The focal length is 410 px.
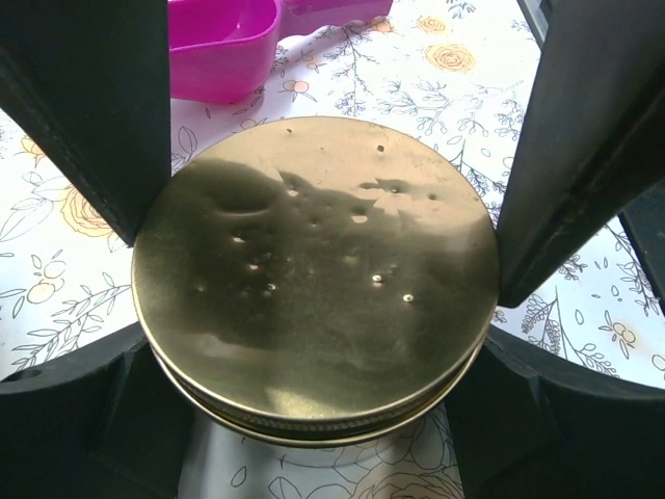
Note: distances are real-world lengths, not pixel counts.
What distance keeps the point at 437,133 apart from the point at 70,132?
0.610 ft

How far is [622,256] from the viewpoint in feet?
0.587

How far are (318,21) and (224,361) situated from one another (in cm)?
22.4

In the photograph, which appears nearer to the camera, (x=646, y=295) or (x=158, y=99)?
(x=158, y=99)

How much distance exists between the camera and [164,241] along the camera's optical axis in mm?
89

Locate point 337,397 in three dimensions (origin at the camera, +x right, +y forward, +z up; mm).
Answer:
(2, 71, -25)

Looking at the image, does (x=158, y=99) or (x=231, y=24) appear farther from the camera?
(x=231, y=24)

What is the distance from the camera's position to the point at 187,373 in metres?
0.074

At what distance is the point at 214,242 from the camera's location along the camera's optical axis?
0.291 ft

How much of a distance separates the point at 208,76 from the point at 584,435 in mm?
186

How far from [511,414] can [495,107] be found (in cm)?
20.0

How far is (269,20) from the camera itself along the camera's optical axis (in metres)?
0.205

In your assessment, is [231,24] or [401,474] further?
[231,24]

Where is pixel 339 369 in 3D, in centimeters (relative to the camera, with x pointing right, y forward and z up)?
(0.3, 7.3, -2.1)

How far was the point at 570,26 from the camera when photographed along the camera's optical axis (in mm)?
68

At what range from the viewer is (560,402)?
6.7cm

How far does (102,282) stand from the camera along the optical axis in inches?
6.15

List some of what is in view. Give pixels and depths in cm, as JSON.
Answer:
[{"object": "round gold lid", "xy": [312, 291], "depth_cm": 8.2}]
